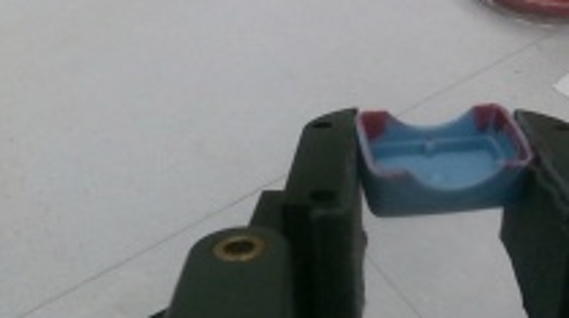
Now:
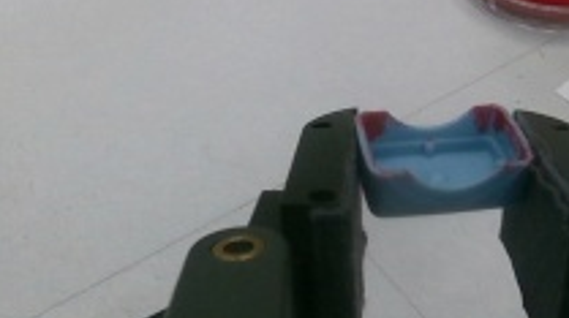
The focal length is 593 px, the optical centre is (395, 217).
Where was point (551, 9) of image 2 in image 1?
[549, 4]
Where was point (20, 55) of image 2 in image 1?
[13, 51]
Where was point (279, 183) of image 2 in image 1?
[275, 181]
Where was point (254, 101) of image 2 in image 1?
[249, 97]
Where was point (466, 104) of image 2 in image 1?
[465, 102]
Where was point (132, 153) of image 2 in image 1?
[125, 149]
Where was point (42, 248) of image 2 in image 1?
[33, 245]
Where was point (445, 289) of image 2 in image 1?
[441, 286]
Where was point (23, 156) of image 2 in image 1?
[15, 152]
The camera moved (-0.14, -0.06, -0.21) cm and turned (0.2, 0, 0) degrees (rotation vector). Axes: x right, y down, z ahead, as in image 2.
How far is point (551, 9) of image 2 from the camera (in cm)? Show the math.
In image 1: (549, 4)
Lens distortion: small
Corrected for the turn = (549, 4) rotated by (-0.2, 0, 0) degrees = (549, 6)
Disparity in y = 6 - 9 = -3 px, too small to triangulate
Estimated depth ≈ 23.4 cm
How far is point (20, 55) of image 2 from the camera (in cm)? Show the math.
In image 1: (13, 51)
Lens distortion: small
Corrected for the turn = (13, 51) rotated by (-0.2, 0, 0) degrees = (13, 53)
Disparity in x = 13 - 20 = -7 px, too small to triangulate
Estimated depth ≈ 22.9 cm
